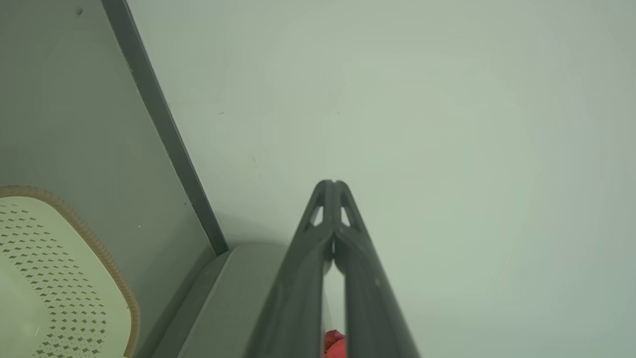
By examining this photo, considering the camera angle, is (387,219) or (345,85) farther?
(387,219)

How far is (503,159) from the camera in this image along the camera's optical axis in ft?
1.684

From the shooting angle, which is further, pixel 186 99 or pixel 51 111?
pixel 186 99

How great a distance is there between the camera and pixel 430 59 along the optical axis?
1.568 feet

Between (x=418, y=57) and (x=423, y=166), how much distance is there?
204mm

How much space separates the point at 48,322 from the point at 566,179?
0.887 meters

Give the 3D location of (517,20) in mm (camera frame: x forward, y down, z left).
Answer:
(423, -249, -313)

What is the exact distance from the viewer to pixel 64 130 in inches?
18.84

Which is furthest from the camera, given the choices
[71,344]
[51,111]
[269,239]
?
[269,239]

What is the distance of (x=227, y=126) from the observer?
62.1cm

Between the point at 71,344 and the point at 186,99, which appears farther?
the point at 186,99

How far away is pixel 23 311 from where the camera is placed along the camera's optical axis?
37.8cm

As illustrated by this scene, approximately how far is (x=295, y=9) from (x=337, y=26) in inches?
3.16

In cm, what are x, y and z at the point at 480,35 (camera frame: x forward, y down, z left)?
(44.4, -23.3, -26.2)

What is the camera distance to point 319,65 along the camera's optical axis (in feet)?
1.704

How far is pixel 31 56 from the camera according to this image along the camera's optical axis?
0.433 metres

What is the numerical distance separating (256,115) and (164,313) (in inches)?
19.99

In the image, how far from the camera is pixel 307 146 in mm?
613

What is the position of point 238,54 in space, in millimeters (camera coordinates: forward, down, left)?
(544, -237, 150)

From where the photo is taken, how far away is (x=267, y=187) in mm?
694

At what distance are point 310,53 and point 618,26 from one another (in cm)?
49.0

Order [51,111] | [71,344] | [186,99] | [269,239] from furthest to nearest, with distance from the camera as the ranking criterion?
[269,239] → [186,99] → [51,111] → [71,344]

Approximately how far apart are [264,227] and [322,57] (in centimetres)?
45.1
